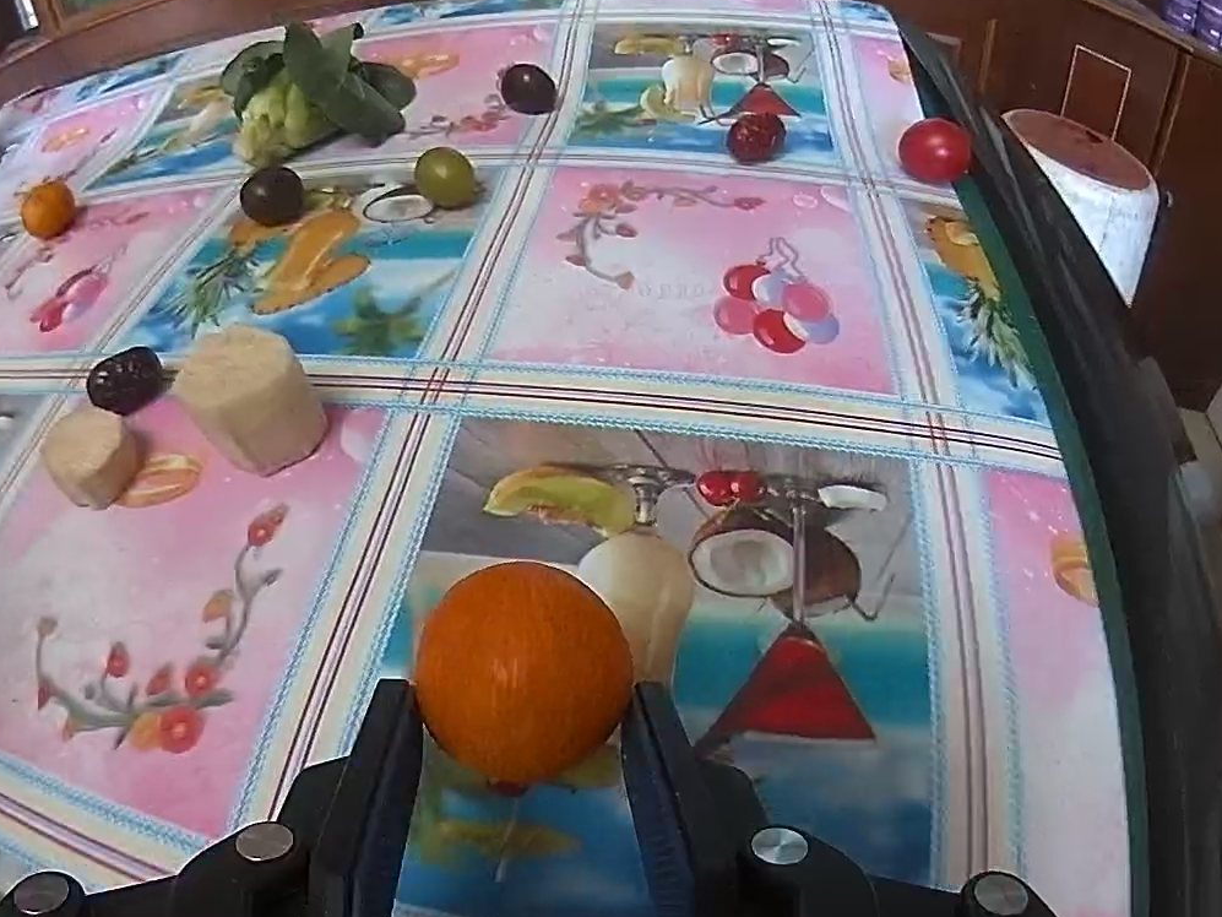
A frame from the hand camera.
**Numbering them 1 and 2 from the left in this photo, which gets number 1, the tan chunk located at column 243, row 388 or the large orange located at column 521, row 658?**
the tan chunk

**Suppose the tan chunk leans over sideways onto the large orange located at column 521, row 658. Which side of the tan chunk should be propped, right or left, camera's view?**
right

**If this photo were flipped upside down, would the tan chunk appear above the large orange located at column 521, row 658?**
no

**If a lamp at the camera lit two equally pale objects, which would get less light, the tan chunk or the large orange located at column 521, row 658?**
the tan chunk

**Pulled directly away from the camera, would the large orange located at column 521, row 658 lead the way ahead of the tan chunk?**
no

